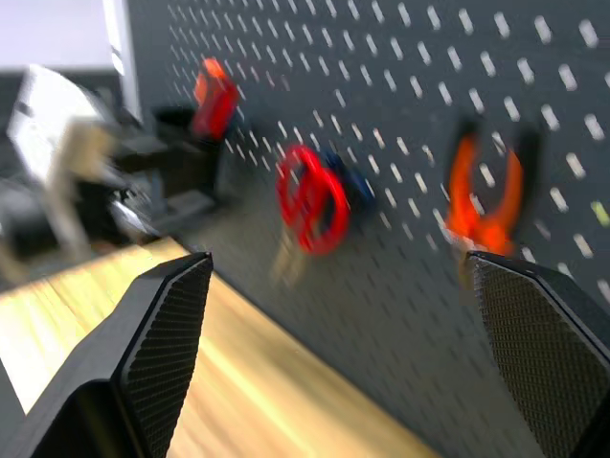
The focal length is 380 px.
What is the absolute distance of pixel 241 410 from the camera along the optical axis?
1.352 feet

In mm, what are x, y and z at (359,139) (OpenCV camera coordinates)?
(43, -70, 298)

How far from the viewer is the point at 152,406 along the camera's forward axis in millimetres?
67

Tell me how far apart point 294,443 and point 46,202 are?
12.65 inches

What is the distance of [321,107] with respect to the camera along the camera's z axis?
1.031 feet

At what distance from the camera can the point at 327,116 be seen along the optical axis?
313 millimetres

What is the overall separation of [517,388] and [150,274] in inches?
3.32

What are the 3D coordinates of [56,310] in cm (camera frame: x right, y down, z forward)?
(-34.8, 11.5, 51.9)

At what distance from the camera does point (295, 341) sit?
1.616ft

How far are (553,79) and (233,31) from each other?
0.282 meters

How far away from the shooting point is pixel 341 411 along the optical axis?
16.35 inches

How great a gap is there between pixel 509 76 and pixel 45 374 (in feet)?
1.763

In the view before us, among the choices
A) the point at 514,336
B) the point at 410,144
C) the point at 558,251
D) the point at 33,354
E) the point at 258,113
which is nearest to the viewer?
the point at 514,336

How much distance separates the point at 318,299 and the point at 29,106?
0.319 metres

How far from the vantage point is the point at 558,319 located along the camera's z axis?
0.228 ft

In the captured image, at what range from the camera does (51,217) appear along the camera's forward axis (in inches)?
8.83

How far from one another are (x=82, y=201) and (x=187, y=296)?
18.7cm

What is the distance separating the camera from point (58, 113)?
0.189m

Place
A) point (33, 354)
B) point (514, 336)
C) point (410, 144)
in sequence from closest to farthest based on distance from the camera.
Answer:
point (514, 336)
point (410, 144)
point (33, 354)

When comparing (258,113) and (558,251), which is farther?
(258,113)

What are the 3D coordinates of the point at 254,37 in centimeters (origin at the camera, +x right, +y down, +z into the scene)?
(-4.6, -17.5, 34.3)

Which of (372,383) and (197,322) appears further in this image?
(372,383)

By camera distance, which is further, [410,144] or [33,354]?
[33,354]
